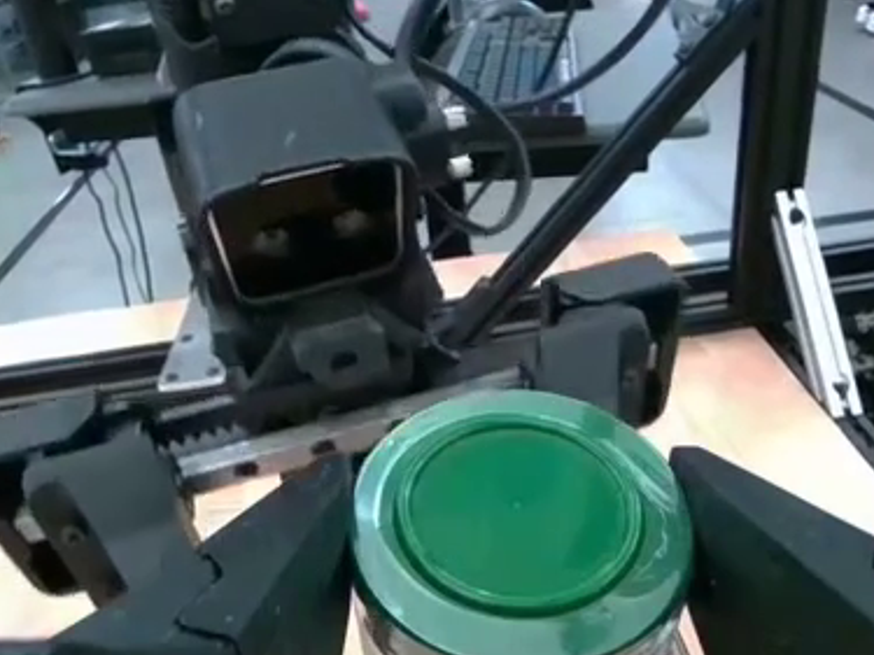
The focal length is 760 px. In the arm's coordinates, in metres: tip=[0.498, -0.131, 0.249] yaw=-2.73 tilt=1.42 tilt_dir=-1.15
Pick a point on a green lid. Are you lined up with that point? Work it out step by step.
Green lid: at (516, 527)
Spot straight below the gripper: (504, 474)
Gap right in the picture ~ 0.000 m
Gap up in the picture ~ -0.020 m
Picture right, in the arm's axes = (cos(yaw), sin(yaw)) = (cos(-2.73), sin(-2.73)) = (-0.916, -0.400)
Picture up, in the arm's axes = (-sin(yaw), cos(yaw)) = (0.400, -0.916)
Move = gap right * picture right + gap up * picture up = 0.000 * (-0.916, -0.400) + (-0.020) * (0.400, -0.916) = (-0.008, 0.018) m
New position = tip + move = (0.498, -0.131) + (-0.008, 0.018) = (0.490, -0.113) m
Length of the move = sqrt((-0.008)**2 + 0.018**2) = 0.01970 m
Lined up (within 0.02 m)? 0.01970 < 0.02, so yes
